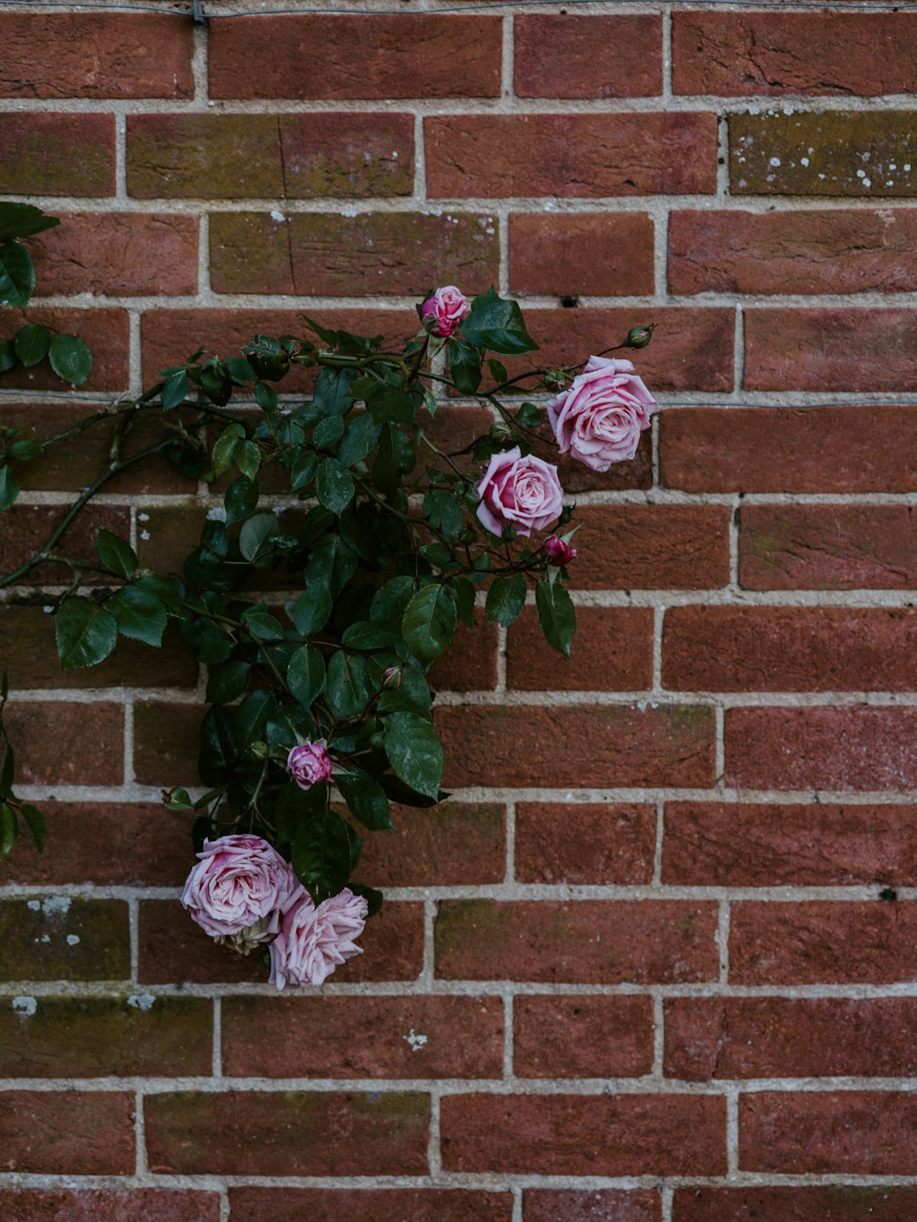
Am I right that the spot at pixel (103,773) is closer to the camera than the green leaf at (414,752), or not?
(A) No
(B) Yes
(A)
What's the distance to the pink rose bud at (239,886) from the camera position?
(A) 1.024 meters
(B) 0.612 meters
(A)
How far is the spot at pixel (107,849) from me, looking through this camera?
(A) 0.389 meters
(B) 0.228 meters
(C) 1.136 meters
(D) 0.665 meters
(C)
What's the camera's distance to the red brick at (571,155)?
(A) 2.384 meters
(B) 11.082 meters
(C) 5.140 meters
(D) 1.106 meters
(D)
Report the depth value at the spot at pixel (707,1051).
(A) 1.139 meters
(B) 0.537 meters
(A)
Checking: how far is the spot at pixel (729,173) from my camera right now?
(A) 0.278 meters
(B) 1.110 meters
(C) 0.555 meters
(B)
